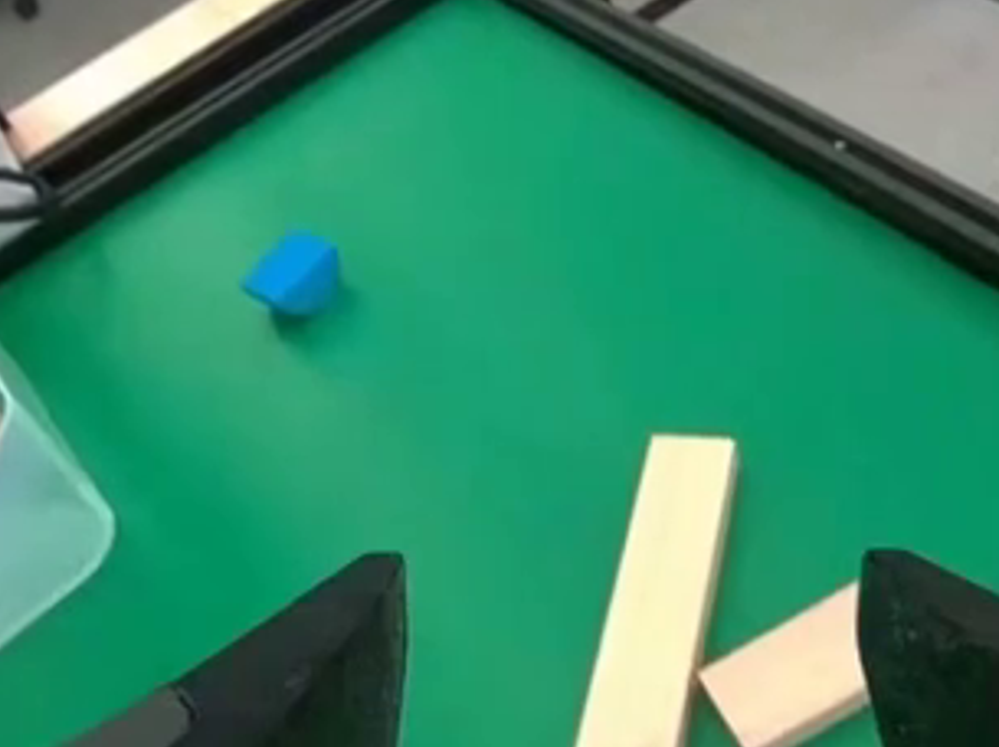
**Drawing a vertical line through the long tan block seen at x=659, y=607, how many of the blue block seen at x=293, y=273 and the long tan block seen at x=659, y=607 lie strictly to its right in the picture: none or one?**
none

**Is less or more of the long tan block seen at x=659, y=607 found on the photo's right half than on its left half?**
more

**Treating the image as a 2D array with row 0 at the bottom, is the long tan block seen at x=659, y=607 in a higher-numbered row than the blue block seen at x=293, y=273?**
no

